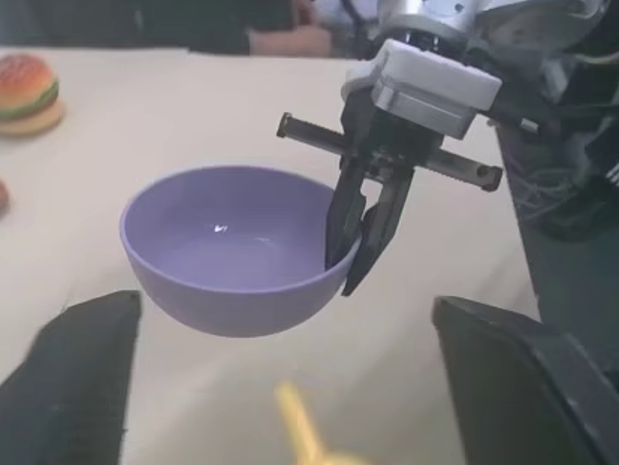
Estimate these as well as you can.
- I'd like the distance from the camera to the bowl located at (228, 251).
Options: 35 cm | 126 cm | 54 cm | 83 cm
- 35 cm
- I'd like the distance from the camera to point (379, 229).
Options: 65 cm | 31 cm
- 31 cm
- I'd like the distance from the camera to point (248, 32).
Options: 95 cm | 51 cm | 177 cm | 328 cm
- 95 cm
